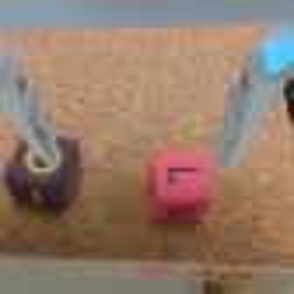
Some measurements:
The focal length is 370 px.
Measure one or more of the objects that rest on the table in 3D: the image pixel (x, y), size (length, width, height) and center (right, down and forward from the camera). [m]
1. pink letter cube: [180, 180], [0.037, 0.035, 0.037], [0.019, 0.027, 0.241] m

